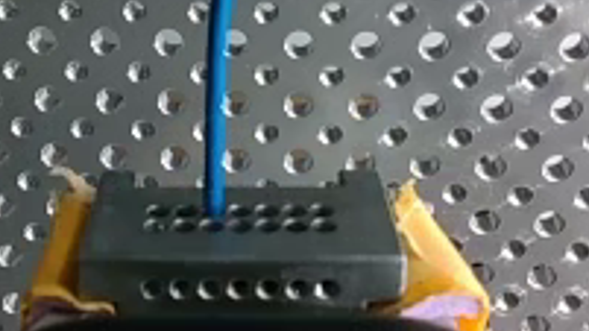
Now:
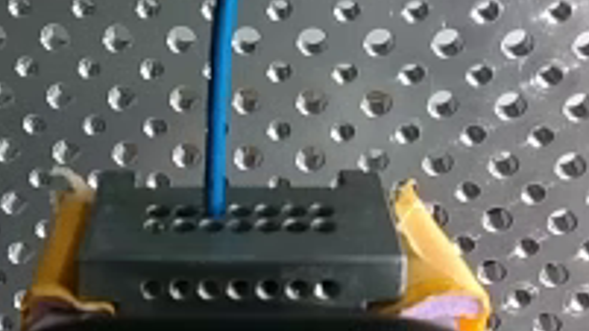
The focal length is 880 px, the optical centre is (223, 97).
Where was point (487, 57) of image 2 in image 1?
[474, 59]
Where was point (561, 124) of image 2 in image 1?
[547, 126]
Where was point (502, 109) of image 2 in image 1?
[489, 112]
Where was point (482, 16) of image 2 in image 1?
[468, 19]
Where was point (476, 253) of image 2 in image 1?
[464, 255]
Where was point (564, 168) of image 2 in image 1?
[551, 170]
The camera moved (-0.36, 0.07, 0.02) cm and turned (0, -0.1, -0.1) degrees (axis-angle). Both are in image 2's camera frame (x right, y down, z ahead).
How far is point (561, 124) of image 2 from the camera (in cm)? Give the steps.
Match in image 1: (547, 126)
Lens distortion: small
Corrected for the turn = (547, 126) rotated by (0, 0.1, 0.1) degrees = (549, 127)
Parallax in x = 549 - 561 = -12 px
Pixels from centre = 549 - 223 = 326 px
Depth = (focal length * move right - pixels from centre * move ahead) / parallax = (880 * (-0.36) - 326 * 0.02) / (-12) = (-316.8 - 6.52) / (-12) = -323.32 / (-12) = 26.9 cm
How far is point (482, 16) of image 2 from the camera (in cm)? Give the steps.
Match in image 1: (468, 19)
Lens distortion: small
Corrected for the turn = (468, 19) rotated by (0, 0.1, 0.1) degrees = (470, 19)
Parallax in x = 470 - 482 = -12 px
Pixels from centre = 470 - 223 = 247 px
Depth = (focal length * move right - pixels from centre * move ahead) / parallax = (880 * (-0.36) - 247 * 0.02) / (-12) = (-316.8 - 4.94) / (-12) = -321.74 / (-12) = 26.8 cm
